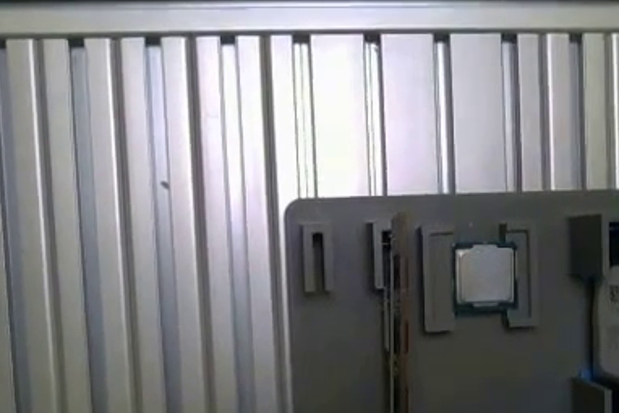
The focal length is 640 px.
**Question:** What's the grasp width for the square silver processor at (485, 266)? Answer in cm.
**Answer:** 3.2

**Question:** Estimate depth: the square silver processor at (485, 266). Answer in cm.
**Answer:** 34.5

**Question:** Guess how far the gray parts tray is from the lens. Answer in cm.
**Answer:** 36.0

